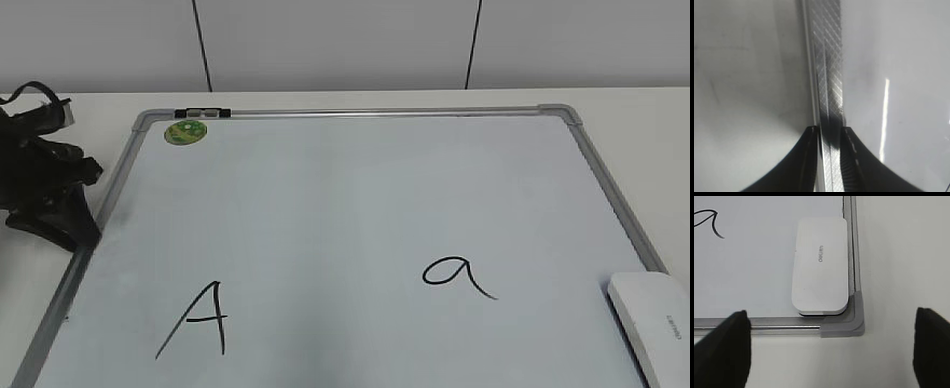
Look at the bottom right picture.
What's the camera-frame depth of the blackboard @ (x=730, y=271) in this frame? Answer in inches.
About 15.3 inches

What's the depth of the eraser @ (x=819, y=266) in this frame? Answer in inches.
About 13.6 inches

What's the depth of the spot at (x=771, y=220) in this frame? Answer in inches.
About 16.8 inches

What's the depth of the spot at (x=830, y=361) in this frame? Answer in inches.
About 12.9 inches

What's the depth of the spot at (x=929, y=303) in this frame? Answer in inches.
About 13.7 inches

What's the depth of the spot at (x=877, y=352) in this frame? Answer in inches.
About 12.8 inches

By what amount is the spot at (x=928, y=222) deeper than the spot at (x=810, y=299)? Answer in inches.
About 3.0 inches

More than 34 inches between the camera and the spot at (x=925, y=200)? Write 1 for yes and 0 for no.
0

